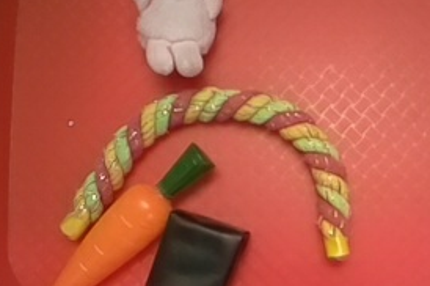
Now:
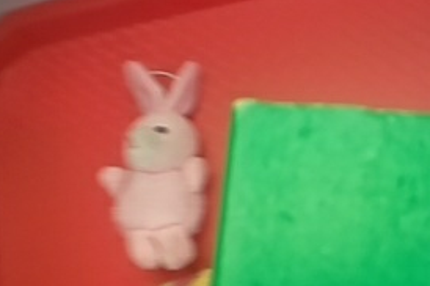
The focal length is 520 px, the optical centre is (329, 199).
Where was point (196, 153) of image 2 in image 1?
out of view
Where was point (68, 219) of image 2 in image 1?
[88, 33]
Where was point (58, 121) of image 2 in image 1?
out of view
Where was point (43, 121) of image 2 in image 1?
out of view
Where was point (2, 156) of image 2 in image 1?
out of view
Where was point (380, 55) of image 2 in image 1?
out of view
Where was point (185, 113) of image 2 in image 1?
out of view
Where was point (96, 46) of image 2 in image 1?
out of view
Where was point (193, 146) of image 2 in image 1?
out of view
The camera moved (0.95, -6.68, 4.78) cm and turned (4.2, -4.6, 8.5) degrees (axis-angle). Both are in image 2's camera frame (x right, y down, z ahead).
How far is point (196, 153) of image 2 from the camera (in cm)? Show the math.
In image 1: out of view, so can't triangulate
Depth ≈ 25.7 cm
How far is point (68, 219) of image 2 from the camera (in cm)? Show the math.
In image 1: (88, 33)
Lens distortion: too large to triangulate
Depth ≈ 27.6 cm
